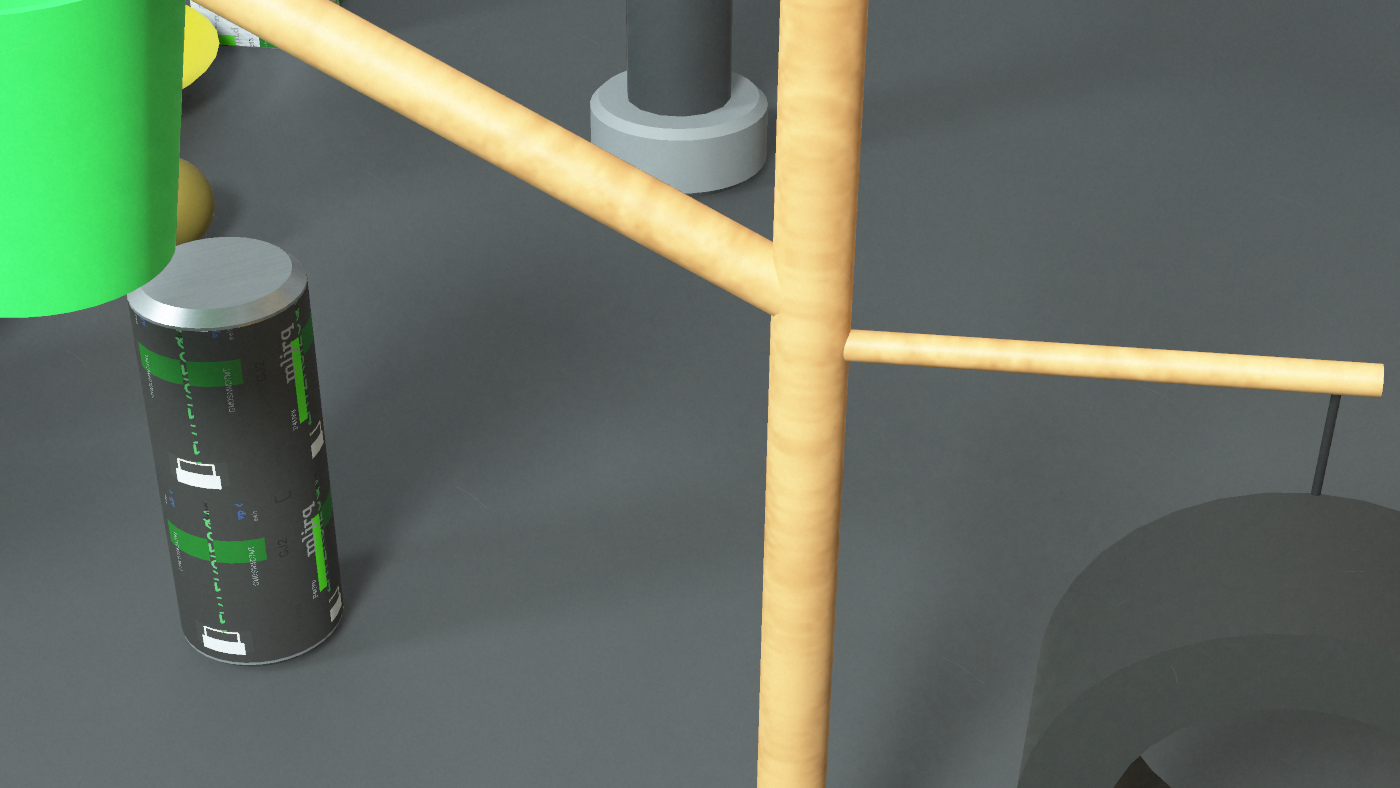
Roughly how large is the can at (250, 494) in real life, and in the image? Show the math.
Actual size ~ 13.9 cm
Edge pixels: (208, 238), (279, 662)
Apparent size = sqrt((279 - 208)**2 + (662 - 238)**2) = 430 px
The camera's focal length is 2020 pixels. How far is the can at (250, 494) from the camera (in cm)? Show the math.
Depth = focal length * actual size / apparent size = 2020 * 13.9 / 430 = 65.3 cm
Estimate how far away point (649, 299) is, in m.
0.864
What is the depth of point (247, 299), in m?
0.592
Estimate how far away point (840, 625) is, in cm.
67.8
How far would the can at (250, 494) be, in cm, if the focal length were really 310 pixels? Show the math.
Depth = focal length * actual size / apparent size = 310 * 13.9 / 430 = 10.0 cm
